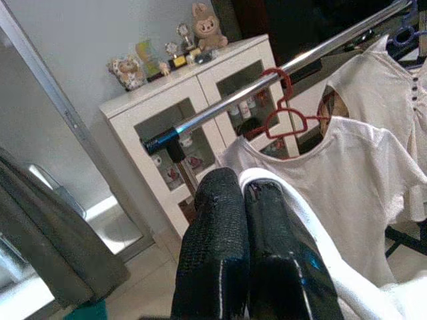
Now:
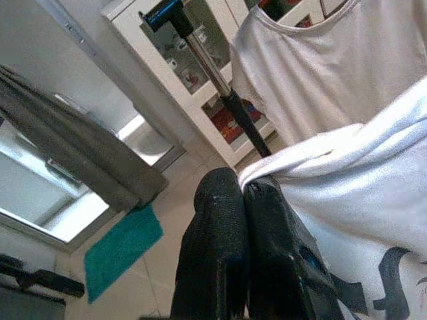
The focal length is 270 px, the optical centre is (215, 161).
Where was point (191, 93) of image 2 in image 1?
[170, 189]
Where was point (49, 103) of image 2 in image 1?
[23, 178]
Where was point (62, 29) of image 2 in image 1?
[59, 112]
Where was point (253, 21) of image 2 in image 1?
[238, 146]
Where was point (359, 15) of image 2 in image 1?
[325, 158]
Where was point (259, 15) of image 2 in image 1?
[243, 143]
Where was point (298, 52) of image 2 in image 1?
hidden
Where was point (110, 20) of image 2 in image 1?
[107, 117]
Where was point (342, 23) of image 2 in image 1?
[312, 161]
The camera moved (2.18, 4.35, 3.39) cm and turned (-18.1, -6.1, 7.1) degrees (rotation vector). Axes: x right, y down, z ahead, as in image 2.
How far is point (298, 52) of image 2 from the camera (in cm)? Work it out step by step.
In image 1: hidden, so can't triangulate
Depth by eye ≈ 50.9 cm
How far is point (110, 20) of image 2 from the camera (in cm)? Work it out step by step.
In image 1: (107, 117)
Lens distortion: small
With the camera's turn undone = (107, 117) rotated by (18.1, 6.1, -7.1) degrees = (120, 39)
Disparity in y = 39 − 20 = 19 px
Pixels from centre = 39 − 161 = -122 px
Depth = (focal length × move down − pixels from centre × move ahead) ÷ disparity = (270 × 4.35 − (-122) × 3.39) ÷ 19 = (1174.5 − (-413.58)) ÷ 19 = 1588.08 ÷ 19 = 83.6 cm
